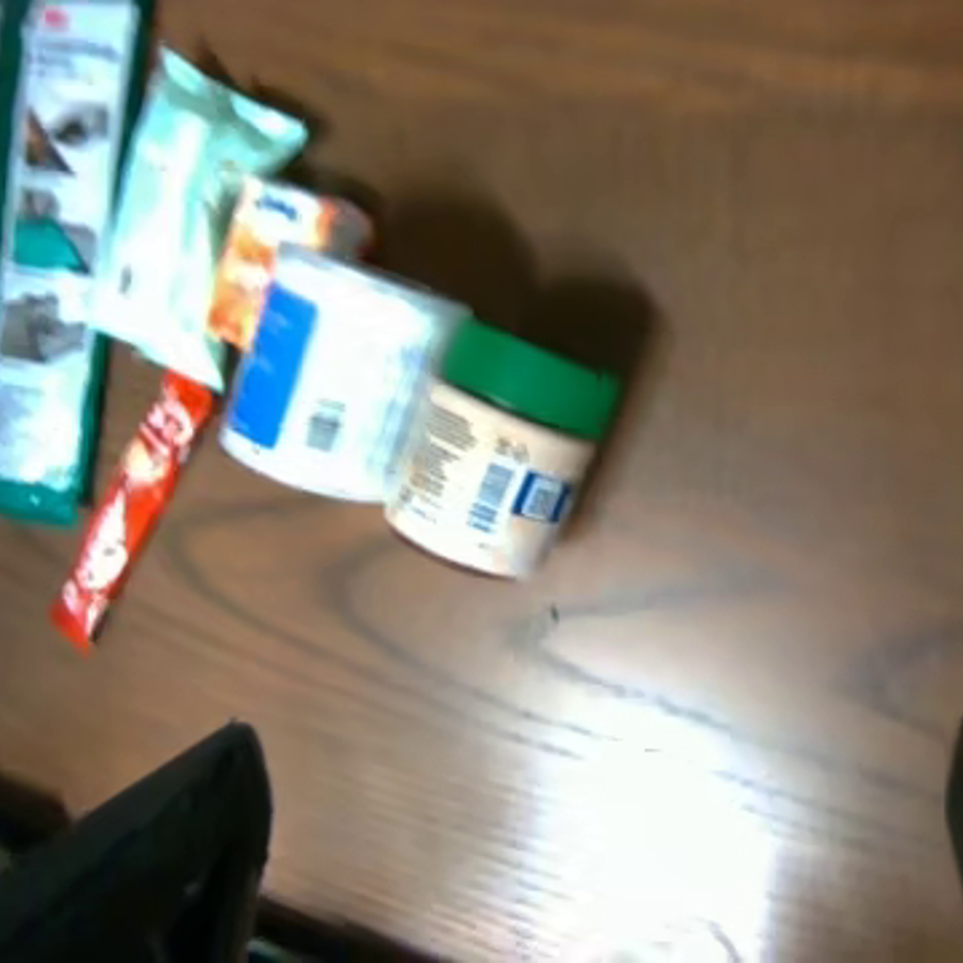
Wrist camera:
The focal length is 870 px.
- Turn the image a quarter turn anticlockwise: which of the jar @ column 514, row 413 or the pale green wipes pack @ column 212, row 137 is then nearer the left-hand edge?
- The pale green wipes pack.
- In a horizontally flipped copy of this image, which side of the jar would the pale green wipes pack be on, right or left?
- Right.
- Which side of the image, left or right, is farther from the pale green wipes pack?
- Right.
